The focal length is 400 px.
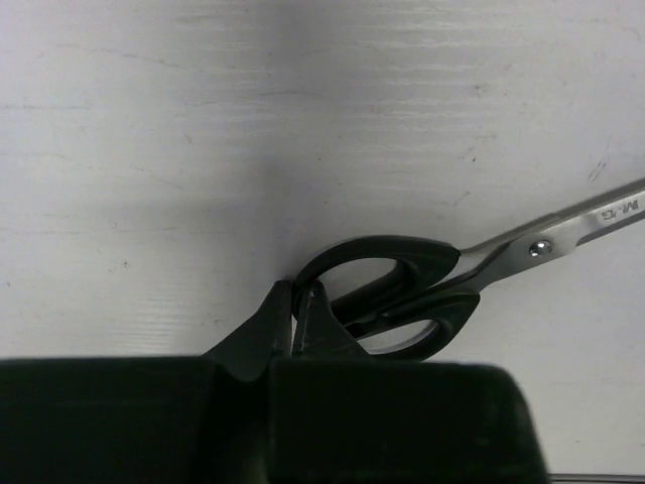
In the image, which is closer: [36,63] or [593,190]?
[36,63]

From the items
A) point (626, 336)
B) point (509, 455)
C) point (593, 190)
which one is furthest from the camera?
point (626, 336)

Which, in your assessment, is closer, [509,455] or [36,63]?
[509,455]

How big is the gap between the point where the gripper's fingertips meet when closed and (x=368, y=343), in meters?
0.043

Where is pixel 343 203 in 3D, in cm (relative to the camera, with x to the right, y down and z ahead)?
(0.9, -1.4, 12.8)

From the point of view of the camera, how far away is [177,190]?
0.414ft

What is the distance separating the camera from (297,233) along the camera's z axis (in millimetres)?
135

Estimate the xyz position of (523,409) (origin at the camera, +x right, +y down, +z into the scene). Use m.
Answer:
(0.017, 0.013, 0.032)

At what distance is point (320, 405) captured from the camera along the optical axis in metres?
0.031

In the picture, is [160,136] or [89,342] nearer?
[160,136]

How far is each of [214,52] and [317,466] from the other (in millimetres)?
102

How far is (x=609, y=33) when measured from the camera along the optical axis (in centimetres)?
9.8

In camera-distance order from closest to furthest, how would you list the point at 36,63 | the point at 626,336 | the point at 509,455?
the point at 509,455 < the point at 36,63 < the point at 626,336

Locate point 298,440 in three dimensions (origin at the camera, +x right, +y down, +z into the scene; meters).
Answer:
(-0.001, 0.015, 0.030)

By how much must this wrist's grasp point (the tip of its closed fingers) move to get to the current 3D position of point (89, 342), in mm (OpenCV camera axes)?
(-93, 25, 22)

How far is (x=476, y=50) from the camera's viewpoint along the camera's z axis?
0.330 feet

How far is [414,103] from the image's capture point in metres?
0.109

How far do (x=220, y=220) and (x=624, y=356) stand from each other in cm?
18.2

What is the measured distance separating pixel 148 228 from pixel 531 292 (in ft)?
0.468

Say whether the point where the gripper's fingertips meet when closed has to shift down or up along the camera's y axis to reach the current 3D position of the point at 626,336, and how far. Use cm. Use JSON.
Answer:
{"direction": "down", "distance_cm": 2.1}

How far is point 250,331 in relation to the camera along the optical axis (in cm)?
9.4

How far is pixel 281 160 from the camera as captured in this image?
120 millimetres

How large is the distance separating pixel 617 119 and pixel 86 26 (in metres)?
0.145

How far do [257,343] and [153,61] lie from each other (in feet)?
0.255

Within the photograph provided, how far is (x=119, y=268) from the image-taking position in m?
0.146

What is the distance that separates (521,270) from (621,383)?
101mm

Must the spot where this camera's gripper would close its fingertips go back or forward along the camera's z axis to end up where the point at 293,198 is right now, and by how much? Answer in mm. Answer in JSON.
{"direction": "back", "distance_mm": 22}
